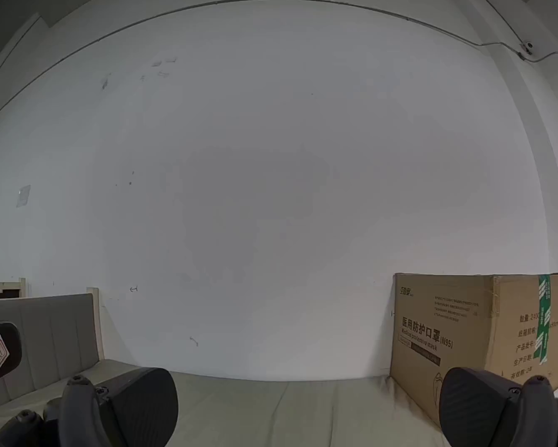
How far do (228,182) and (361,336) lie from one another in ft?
3.065

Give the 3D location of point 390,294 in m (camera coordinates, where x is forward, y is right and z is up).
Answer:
(0.955, 0.504, -0.314)

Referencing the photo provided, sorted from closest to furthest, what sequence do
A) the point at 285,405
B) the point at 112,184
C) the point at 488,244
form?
the point at 285,405 → the point at 488,244 → the point at 112,184

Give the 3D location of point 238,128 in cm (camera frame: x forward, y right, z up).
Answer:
(116.1, -21.1, 48.9)

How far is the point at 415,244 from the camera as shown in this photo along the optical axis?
3.249 ft

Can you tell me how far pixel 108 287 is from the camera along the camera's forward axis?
1.029 meters

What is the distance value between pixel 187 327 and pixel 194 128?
993 mm

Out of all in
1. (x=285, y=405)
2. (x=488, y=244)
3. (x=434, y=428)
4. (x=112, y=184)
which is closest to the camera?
(x=434, y=428)

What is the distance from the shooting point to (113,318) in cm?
99.3

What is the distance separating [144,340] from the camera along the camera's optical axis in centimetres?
96.5

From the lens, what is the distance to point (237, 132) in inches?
45.48

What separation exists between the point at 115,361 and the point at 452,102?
2.485 meters

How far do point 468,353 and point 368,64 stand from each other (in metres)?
1.572

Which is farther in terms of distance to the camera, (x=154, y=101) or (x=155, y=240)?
(x=154, y=101)

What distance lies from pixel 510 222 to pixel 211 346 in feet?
5.860

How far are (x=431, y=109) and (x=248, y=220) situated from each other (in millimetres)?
1241

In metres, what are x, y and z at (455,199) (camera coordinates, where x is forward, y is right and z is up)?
(1.014, 0.914, 0.161)

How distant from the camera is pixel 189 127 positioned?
1184 mm

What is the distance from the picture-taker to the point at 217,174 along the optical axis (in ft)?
3.648

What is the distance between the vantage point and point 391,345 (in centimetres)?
90.5

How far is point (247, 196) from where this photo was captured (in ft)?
3.542

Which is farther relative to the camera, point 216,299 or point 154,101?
point 154,101

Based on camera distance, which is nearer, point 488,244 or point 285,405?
point 285,405
